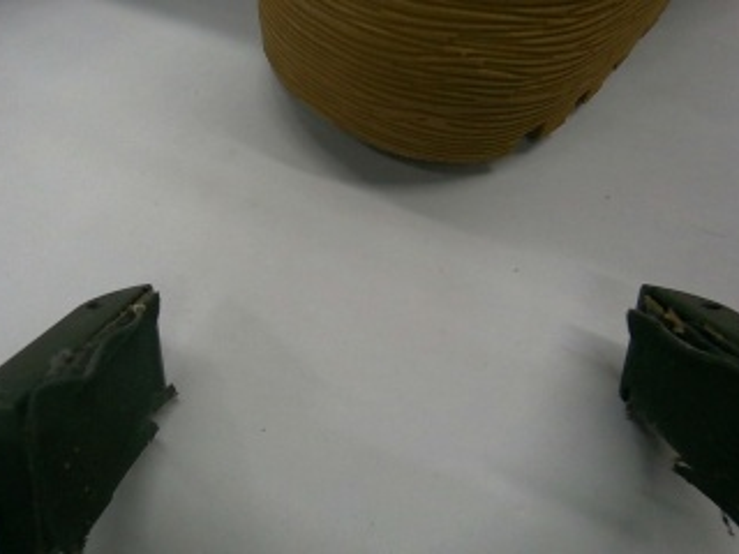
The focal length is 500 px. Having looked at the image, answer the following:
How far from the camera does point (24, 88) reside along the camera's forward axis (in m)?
0.133

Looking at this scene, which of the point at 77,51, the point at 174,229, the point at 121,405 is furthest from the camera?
the point at 77,51

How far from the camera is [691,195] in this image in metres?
0.125

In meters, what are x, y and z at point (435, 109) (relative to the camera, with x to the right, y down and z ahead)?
(0.013, -0.034, 0.102)

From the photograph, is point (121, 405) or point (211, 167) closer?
point (121, 405)

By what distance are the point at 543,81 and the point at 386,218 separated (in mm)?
43

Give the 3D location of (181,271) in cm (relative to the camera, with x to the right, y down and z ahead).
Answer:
(-4.2, -0.1, 11.0)

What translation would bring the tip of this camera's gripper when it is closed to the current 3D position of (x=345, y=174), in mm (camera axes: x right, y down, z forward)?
(-10, -32, 11)

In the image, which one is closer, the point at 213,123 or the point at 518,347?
the point at 518,347

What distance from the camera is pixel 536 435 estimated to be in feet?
0.319

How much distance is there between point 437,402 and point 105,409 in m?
0.059

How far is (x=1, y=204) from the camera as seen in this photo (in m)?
0.116

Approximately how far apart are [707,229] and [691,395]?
65 mm

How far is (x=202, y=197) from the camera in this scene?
11.9cm

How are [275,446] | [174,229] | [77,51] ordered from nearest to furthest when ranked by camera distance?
[275,446]
[174,229]
[77,51]

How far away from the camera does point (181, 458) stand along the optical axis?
3.62 inches

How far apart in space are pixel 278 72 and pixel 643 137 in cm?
9.5

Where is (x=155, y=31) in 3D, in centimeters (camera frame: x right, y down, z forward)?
(-6.4, -7.3, 14.6)

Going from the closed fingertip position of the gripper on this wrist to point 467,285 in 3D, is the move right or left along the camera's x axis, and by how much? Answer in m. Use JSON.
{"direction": "right", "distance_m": 0.017}

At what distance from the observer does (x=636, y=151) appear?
130 millimetres

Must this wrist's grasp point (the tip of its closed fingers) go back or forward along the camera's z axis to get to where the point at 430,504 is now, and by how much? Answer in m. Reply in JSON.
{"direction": "back", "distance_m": 0.022}

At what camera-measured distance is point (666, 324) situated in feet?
0.256

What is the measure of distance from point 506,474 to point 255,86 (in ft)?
0.373

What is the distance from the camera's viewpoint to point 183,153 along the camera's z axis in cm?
12.5

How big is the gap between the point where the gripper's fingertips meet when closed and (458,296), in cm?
1.6

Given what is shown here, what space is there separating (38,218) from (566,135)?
5.22 inches

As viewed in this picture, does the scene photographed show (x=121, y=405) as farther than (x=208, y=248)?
No
